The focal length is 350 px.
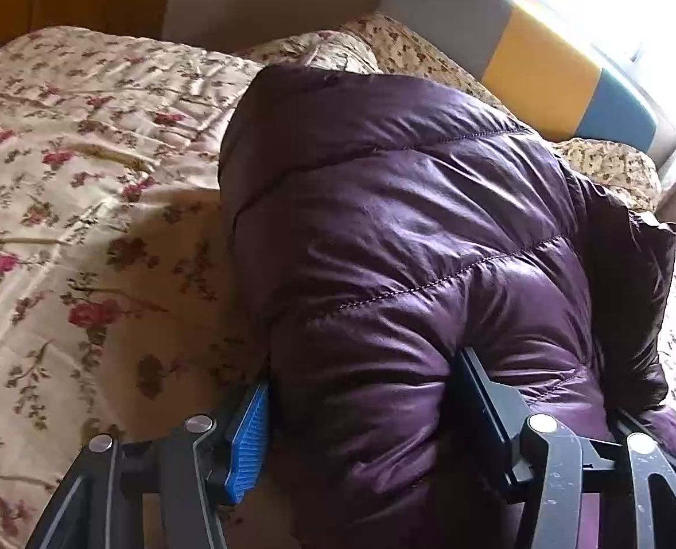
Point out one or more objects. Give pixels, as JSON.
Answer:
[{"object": "floral bedspread", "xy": [57, 172]}]

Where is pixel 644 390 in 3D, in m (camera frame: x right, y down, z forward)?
(0.164, 0.065, 0.130)

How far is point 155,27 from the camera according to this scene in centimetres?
114.5

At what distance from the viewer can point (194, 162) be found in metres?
0.256

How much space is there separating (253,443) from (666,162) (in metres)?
1.861

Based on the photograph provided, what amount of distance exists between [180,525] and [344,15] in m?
1.461

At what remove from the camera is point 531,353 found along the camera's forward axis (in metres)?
0.112

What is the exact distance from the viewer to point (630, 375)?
0.439 feet

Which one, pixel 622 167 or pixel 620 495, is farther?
pixel 622 167

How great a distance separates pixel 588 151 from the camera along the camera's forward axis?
91.3 centimetres

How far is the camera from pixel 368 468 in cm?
8.0

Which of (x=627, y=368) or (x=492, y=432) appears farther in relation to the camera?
(x=627, y=368)

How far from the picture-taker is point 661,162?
3.487 ft

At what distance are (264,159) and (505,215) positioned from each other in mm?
96

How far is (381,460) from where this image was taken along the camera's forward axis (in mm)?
81

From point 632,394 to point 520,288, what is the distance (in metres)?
0.107

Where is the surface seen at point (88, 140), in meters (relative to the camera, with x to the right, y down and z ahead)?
(-0.225, -0.115, 0.240)

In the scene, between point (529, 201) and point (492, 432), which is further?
point (529, 201)
